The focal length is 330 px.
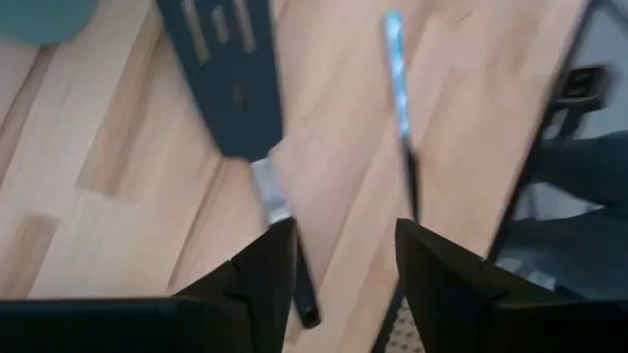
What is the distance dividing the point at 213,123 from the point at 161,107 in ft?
0.14

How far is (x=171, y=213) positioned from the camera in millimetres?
278

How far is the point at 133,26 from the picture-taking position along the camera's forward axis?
0.839 feet

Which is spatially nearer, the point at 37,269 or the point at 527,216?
the point at 37,269

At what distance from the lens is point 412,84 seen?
0.34 metres

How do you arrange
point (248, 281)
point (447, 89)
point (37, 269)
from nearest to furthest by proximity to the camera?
point (248, 281) < point (37, 269) < point (447, 89)

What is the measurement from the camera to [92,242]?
0.856 ft

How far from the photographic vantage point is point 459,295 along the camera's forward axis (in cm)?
6.6

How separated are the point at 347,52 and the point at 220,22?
12.3cm

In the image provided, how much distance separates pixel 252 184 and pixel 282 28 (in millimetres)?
141

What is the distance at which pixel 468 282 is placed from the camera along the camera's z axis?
0.06 metres

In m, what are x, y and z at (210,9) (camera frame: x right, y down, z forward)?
(-0.075, -0.121, 0.238)

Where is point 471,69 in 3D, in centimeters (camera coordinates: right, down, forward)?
(17.5, -11.8, 36.2)

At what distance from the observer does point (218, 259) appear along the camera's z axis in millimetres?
295

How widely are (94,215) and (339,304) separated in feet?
0.78

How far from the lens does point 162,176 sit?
273 millimetres

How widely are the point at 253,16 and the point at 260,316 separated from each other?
0.796ft

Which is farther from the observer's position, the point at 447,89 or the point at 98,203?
the point at 447,89

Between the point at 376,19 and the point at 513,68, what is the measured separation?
0.19 metres

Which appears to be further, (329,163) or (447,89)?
(447,89)

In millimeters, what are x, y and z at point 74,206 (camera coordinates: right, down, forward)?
(-185, 23, 254)

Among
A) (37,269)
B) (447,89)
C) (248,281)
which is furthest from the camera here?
(447,89)

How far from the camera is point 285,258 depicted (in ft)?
0.29
